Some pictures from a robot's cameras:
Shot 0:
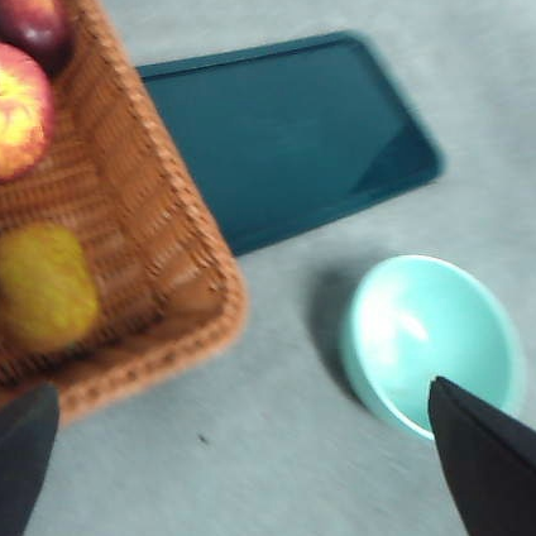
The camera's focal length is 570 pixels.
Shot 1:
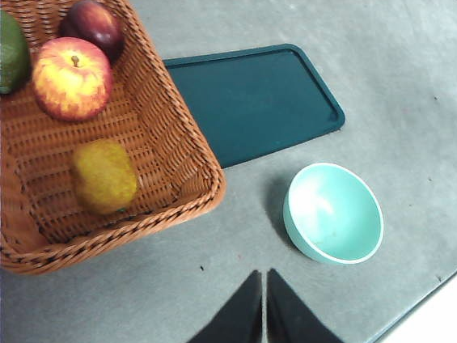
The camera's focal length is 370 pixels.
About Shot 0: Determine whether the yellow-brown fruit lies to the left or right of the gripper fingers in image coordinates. left
